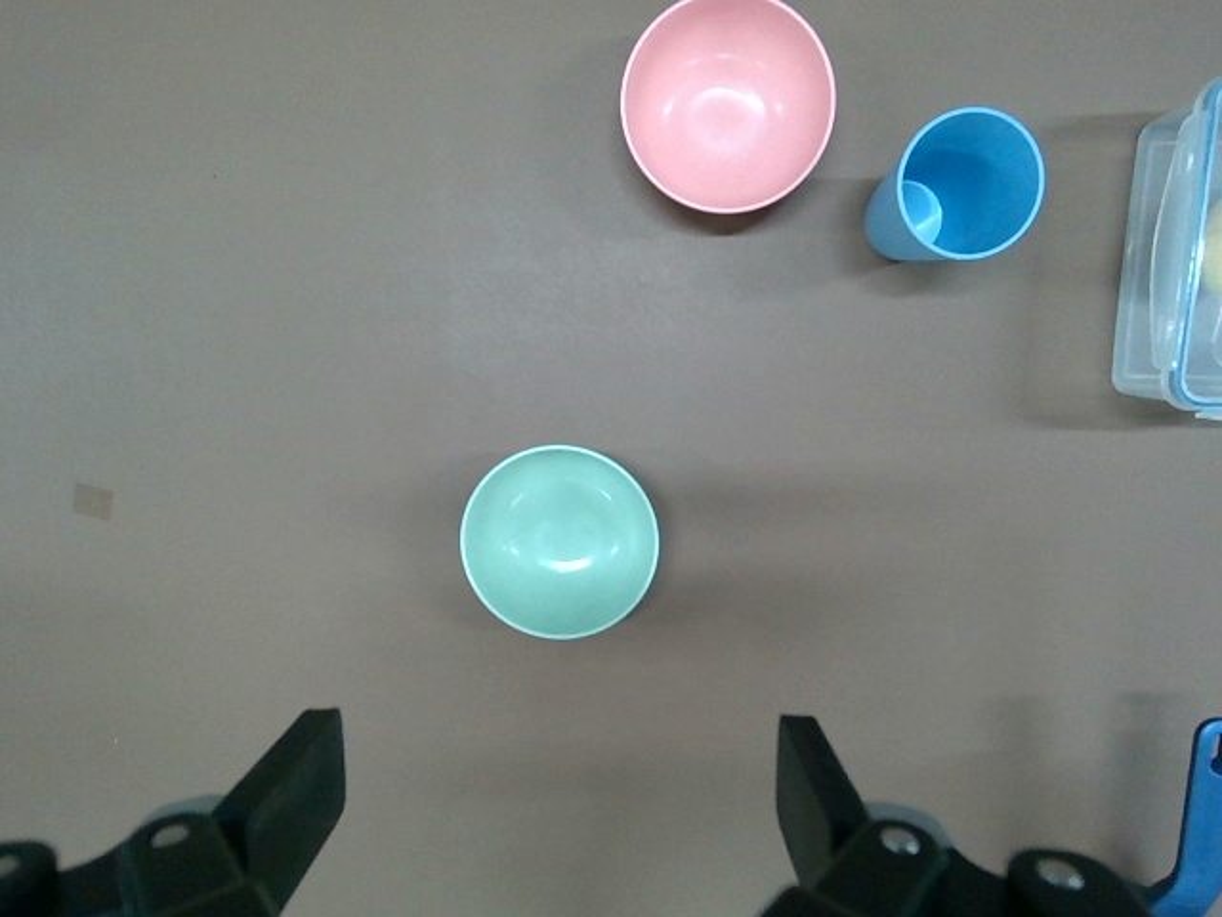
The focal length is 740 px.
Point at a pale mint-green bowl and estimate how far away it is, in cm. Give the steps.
Location: (558, 539)
Edge pixels: (490, 472), (629, 611)
Size in the image = √((629 − 490)² + (611 − 472)²) = 197 px
Physical size ≈ 14.0 cm
Distance from the camera = focal length × physical size ÷ size in the image = 740 × 14.0 ÷ 197 = 52.6 cm
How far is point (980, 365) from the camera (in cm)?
53.7
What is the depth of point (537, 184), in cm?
52.6
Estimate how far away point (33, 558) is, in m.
0.568
